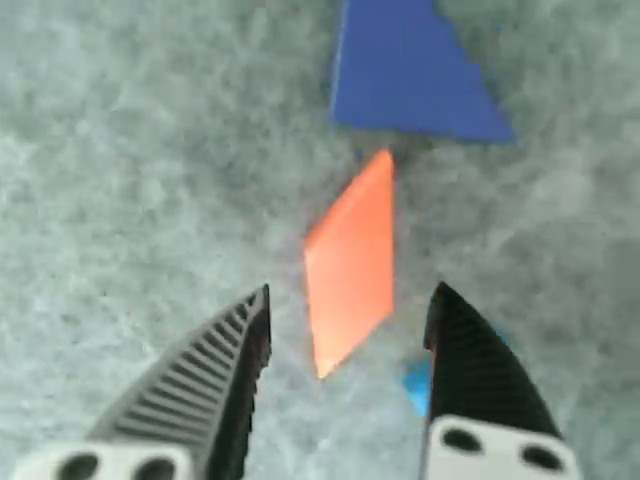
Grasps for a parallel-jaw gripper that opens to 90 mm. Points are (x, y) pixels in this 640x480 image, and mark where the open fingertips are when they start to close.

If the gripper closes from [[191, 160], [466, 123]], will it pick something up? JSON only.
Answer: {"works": false, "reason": "slips"}

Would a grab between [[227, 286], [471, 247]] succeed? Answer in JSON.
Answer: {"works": true}

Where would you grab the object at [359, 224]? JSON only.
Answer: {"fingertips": [[270, 276], [426, 269]]}

